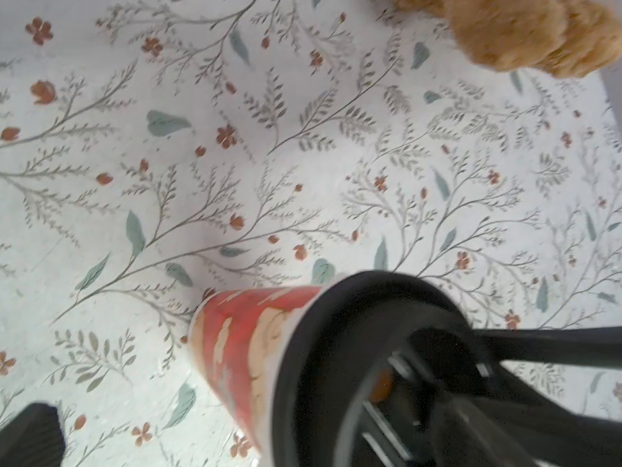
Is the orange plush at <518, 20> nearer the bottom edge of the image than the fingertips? No.
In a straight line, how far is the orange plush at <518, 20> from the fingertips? Around 317 mm, I'd say.
